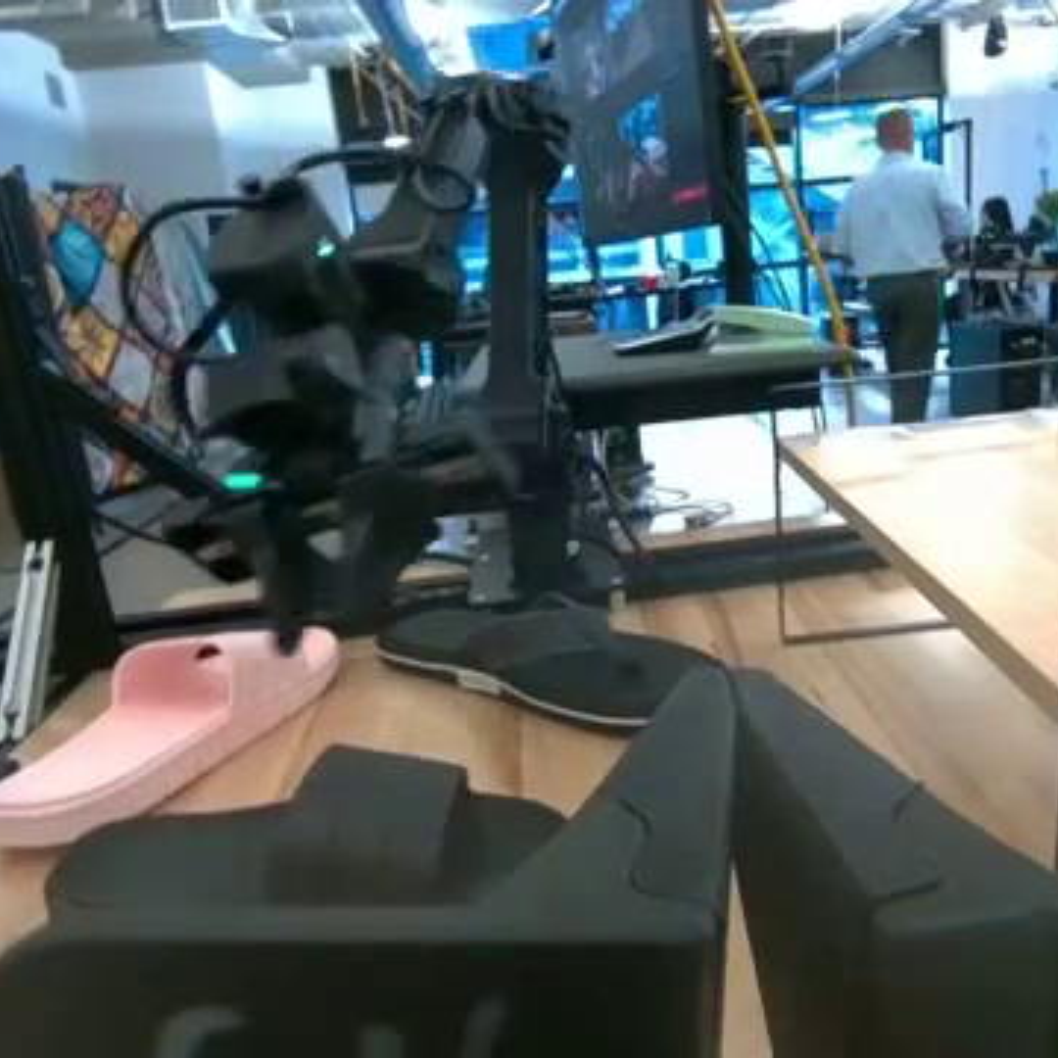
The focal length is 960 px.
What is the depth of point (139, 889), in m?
0.452
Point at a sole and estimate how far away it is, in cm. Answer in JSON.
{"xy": [474, 680], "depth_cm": 63.4}
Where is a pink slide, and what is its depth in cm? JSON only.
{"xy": [207, 689], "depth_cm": 59.3}
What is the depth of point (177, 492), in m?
0.719
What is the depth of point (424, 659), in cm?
66.5
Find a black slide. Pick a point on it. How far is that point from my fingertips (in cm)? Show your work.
Where the fingertips would meet: pixel (740, 696), depth ≈ 10.9 cm
Black slide: pixel (548, 659), depth ≈ 58.7 cm
Ahead = object depth − fingertip depth = 58.7 − 10.9 = 47.8 cm
Right of the fingertips ≈ -7.1 cm
Down from the fingertips ≈ 5.9 cm
Total distance = √(ahead² + right² + down²) = √(47.8² + (-7.1)² + 5.9²) = 48.7 cm
